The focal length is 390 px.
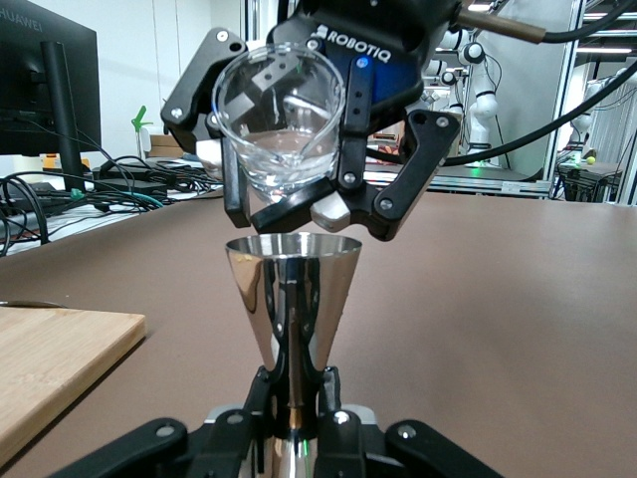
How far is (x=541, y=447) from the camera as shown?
0.730ft

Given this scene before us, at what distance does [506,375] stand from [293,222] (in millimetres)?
213

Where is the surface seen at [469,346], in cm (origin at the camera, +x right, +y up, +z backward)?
(12.7, -8.8, -33.0)

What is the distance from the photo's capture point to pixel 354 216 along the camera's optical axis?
192 millimetres

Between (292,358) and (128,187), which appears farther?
(128,187)

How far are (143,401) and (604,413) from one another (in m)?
0.30

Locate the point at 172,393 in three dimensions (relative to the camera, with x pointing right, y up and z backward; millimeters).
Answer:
(-99, -100, -255)

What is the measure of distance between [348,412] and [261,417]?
29 mm

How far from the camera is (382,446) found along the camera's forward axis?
11.0 centimetres

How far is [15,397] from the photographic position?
221 millimetres

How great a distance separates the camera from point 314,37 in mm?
209

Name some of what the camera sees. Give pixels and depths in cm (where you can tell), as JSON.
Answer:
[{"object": "jigger", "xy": [294, 294], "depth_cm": 11.6}, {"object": "glass cup", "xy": [282, 128]}]

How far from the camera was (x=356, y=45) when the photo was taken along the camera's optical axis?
20.8 centimetres

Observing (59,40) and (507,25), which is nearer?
(507,25)

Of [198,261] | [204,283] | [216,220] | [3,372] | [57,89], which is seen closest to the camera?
[3,372]

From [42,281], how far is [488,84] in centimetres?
246.2

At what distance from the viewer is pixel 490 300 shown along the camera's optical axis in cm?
42.6

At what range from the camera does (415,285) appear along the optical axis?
0.46 metres
